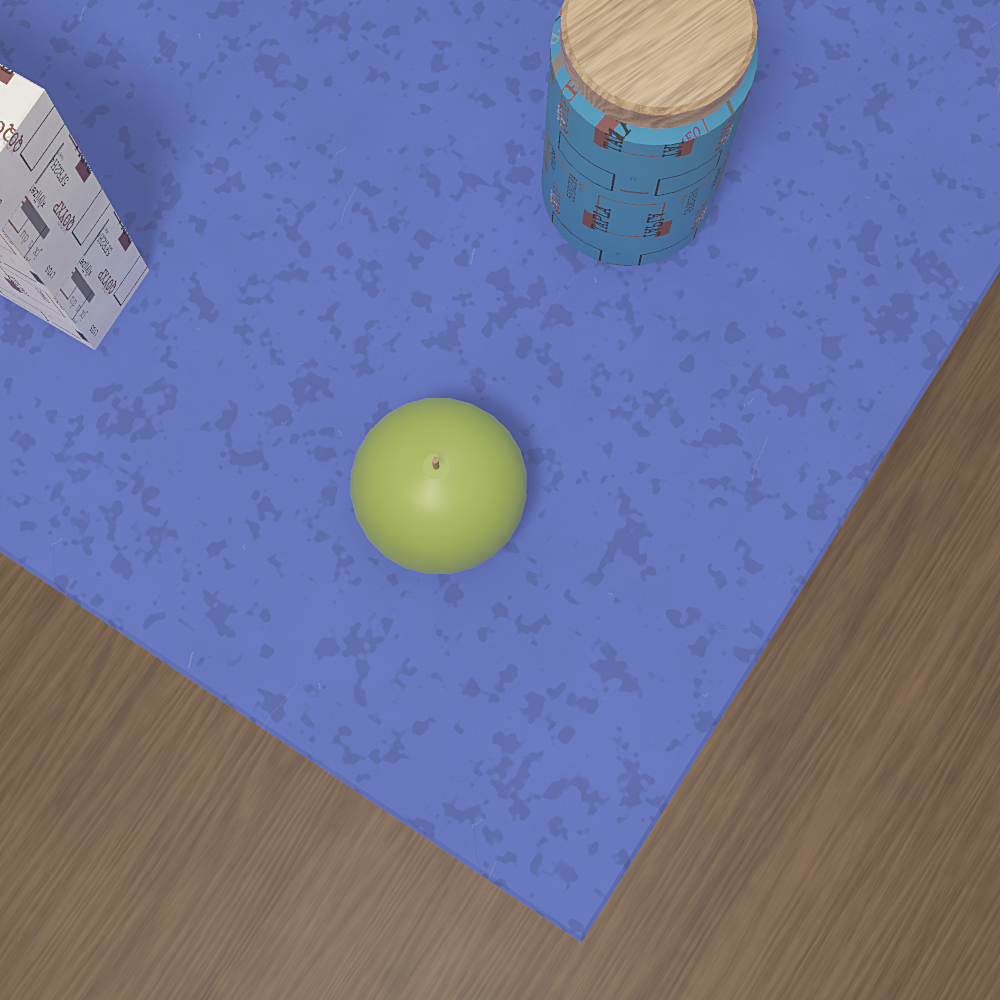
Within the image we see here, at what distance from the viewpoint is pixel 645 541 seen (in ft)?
2.269

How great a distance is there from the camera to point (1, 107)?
0.548 meters

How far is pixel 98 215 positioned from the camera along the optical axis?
2.099ft

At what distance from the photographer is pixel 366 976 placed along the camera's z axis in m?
1.513

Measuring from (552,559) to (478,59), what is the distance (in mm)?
230

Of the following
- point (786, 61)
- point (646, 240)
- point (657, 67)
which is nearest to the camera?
point (657, 67)

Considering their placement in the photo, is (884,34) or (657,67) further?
(884,34)

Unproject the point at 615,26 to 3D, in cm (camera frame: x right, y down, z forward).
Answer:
(4.1, -16.7, 58.1)

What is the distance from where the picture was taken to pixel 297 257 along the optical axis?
0.719 meters

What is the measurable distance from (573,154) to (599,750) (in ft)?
0.781

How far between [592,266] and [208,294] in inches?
6.57

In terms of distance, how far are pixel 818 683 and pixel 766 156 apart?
0.923 meters

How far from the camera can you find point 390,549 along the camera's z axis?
64.6 cm

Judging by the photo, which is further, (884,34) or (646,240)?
(884,34)

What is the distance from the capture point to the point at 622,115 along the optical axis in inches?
22.91

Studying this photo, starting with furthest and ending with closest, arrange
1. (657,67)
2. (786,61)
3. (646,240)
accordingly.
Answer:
1. (786,61)
2. (646,240)
3. (657,67)

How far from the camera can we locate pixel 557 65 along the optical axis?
59.8 cm

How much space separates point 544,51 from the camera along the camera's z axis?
0.740 m

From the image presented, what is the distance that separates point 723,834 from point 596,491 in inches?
36.14

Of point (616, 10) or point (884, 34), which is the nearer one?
point (616, 10)

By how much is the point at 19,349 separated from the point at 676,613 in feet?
0.990

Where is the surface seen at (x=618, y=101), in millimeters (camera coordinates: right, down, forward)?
(41, -139, 576)

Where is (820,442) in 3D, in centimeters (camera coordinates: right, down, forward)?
(13.6, -2.4, 70.1)
